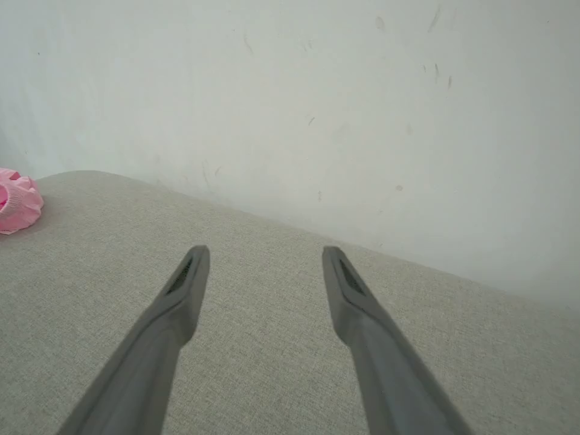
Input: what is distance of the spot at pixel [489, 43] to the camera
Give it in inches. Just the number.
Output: 13.4
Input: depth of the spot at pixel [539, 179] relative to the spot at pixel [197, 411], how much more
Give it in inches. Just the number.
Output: 7.7
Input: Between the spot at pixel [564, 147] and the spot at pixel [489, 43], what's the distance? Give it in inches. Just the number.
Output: 5.8
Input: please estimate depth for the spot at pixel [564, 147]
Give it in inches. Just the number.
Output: 14.0
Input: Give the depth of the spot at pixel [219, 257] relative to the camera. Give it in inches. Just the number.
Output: 13.1
